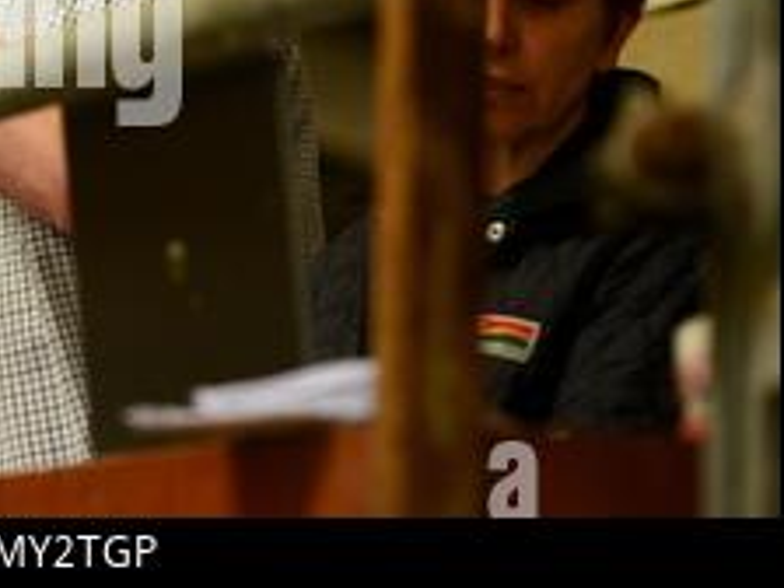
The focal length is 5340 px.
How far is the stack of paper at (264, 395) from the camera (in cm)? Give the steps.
Opposite edges: (123, 413), (376, 397)
True size ~ 12.6 cm
Apparent size = sqrt((376 - 123)**2 + (413 - 397)**2) = 254 px
Depth = focal length * true size / apparent size = 5340 * 12.6 / 254 = 264.9 cm
